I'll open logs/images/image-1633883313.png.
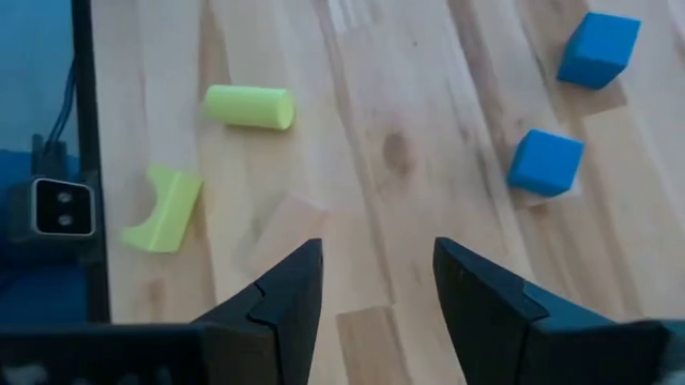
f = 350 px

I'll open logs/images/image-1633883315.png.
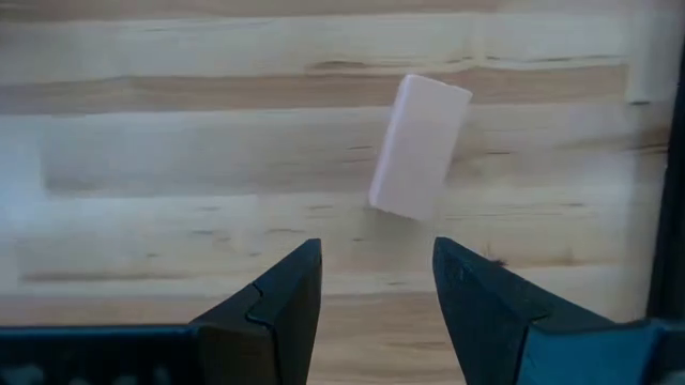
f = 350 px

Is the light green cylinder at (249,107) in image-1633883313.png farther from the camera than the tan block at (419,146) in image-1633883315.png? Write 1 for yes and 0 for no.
1

